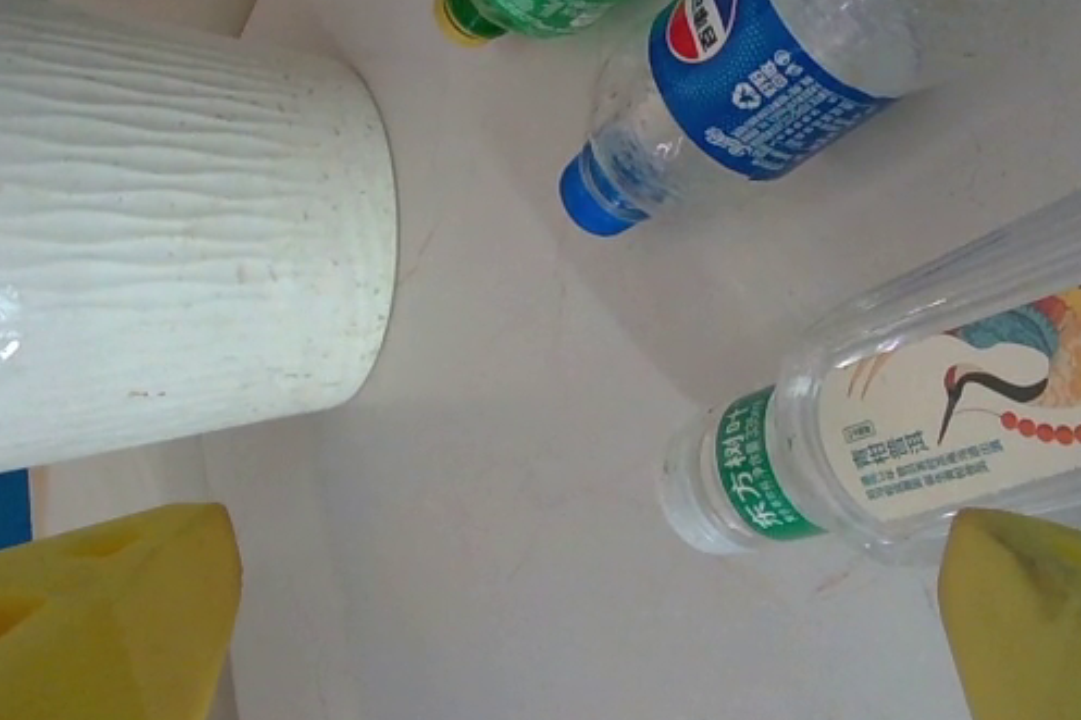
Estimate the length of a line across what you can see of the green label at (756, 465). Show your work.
Physical span ≈ 3.5 cm
Edges: (735, 401), (781, 537)
Span in pixels = √((781 − 735)² + (537 − 401)²) = 144 px
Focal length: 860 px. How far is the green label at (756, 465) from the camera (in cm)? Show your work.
Depth = focal length × physical span ÷ span in pixels = 860 × 3.5 ÷ 144 = 20.9 cm
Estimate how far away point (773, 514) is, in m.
0.208
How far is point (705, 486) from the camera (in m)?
0.227
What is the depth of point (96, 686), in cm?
6.9
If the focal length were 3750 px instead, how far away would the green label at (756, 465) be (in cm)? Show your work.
Depth = focal length × physical span ÷ span in pixels = 3750 × 3.5 ÷ 144 = 91.1 cm
